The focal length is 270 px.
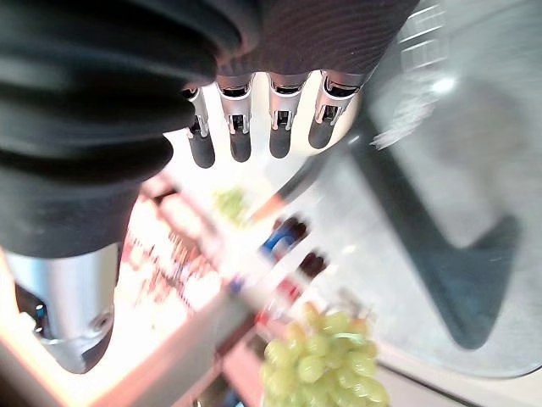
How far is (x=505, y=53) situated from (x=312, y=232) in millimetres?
514

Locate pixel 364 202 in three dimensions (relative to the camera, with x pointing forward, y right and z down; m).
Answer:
(0.466, 0.189, -0.025)

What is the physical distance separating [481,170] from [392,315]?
425 millimetres

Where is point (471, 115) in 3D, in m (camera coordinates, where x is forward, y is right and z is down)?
(0.611, 0.493, -0.231)

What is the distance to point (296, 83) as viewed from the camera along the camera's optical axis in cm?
11.3

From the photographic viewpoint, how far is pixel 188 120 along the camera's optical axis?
0.197 feet

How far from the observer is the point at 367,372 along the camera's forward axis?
24.4cm

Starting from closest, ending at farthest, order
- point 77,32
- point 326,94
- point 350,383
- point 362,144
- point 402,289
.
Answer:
point 77,32 → point 326,94 → point 350,383 → point 362,144 → point 402,289

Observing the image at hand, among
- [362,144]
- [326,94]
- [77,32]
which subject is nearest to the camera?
[77,32]

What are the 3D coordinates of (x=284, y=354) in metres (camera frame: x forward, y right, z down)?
(0.246, 0.025, 0.127)

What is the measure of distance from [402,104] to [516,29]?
0.37 metres

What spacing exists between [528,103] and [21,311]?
815 millimetres

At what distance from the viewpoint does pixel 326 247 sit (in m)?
0.62

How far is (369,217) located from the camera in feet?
1.57

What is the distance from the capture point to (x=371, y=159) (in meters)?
0.41

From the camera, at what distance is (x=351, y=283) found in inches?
25.15

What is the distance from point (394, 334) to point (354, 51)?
716 millimetres

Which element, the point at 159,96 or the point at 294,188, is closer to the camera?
the point at 159,96

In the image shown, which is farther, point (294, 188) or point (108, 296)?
point (294, 188)

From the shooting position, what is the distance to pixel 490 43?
0.52 metres

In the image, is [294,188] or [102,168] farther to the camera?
[294,188]

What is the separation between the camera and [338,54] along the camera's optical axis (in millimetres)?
71

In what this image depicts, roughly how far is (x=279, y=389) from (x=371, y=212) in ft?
1.10
